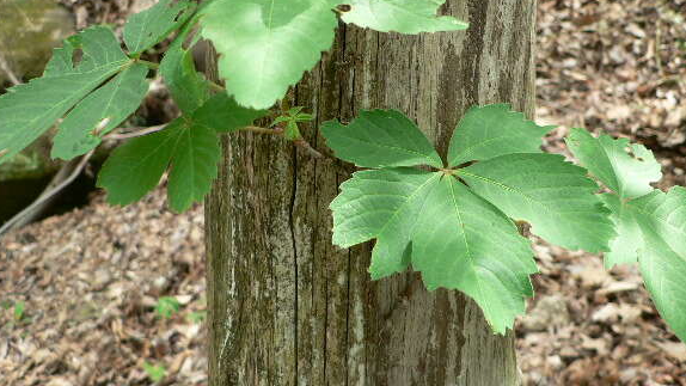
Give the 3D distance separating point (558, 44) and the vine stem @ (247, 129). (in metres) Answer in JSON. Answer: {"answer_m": 1.205}
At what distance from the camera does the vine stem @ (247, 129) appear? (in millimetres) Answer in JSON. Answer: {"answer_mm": 395}
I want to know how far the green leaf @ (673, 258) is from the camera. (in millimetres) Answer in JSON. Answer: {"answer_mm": 412}
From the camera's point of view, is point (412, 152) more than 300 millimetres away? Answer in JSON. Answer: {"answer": true}
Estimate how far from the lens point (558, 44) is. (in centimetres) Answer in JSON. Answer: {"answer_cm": 150.1}
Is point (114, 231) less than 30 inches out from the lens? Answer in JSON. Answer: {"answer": false}
